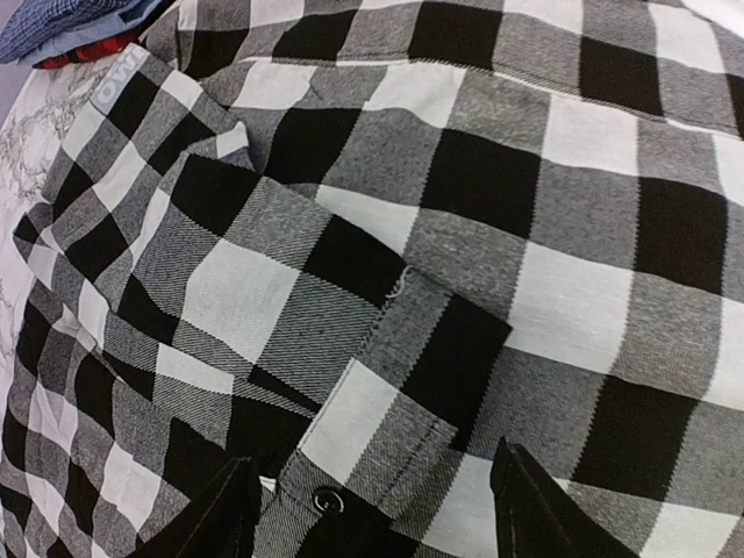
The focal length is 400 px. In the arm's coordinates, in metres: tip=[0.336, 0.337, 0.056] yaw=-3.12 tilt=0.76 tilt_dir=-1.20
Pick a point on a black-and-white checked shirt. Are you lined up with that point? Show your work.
Black-and-white checked shirt: pixel (347, 244)
Spot straight below the gripper: (396, 455)
Gap right in the picture ≈ -0.012 m
Gap up in the picture ≈ 0.070 m
Picture right, in the arm's axes = (cos(yaw), sin(yaw)) = (cos(-3.12), sin(-3.12)) = (-1.000, -0.022)
Picture up, in the arm's axes = (-sin(yaw), cos(yaw)) = (0.022, -1.000)
Move = gap right * picture right + gap up * picture up = -0.012 * (-1.000, -0.022) + 0.070 * (0.022, -1.000) = (0.014, -0.070) m
Target = tip + move = (0.336, 0.337) + (0.014, -0.070) = (0.350, 0.267) m
Length of the move = sqrt(0.014^2 + (-0.070)^2) = 0.071 m
Lined up (within 0.02 m)? 0.071 >= 0.02, so no
